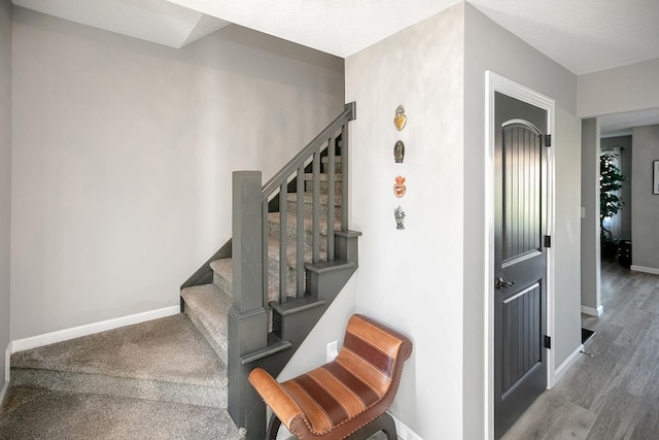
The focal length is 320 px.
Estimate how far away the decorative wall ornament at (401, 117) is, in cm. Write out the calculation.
Opposite edges: (402, 105), (398, 131)
Actual span ~ 15.0 cm
Apparent span = sqrt((402 - 398)**2 + (131 - 105)**2) = 26 px
Distance from the camera = focal length * actual span / apparent span = 320 * 15.0 / 26 = 184.6 cm
